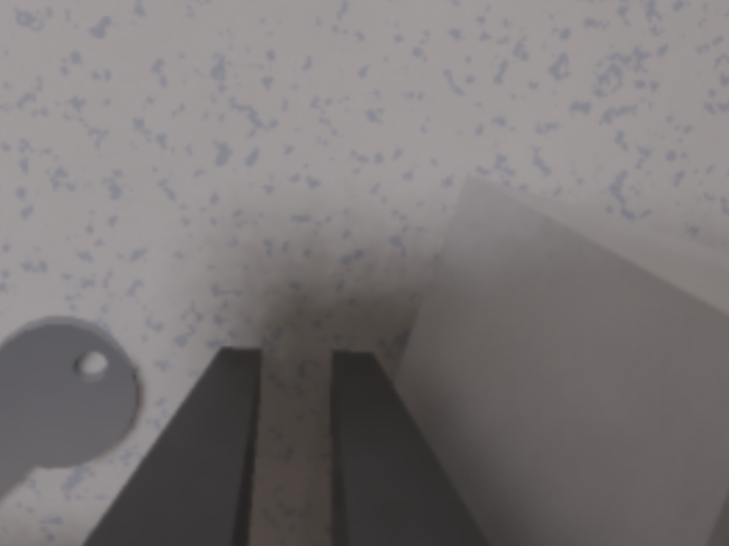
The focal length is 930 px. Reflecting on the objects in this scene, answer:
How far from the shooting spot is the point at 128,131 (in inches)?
4.26

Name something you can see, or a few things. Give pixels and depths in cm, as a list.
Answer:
- key (15,433): 11.2 cm

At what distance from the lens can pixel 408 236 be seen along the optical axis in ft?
0.40

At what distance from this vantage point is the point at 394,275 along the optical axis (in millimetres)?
121

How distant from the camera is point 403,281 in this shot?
0.12 m

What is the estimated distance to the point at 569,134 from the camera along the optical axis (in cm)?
12.1

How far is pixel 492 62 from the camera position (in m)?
0.12

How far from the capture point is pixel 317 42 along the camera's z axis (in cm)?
11.0

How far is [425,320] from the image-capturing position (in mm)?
120
